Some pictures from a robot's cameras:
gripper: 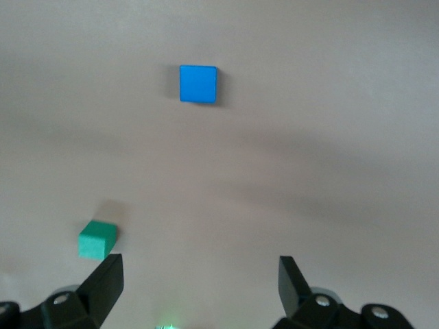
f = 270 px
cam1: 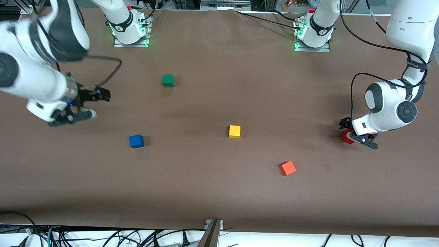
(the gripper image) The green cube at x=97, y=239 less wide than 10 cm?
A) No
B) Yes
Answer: B
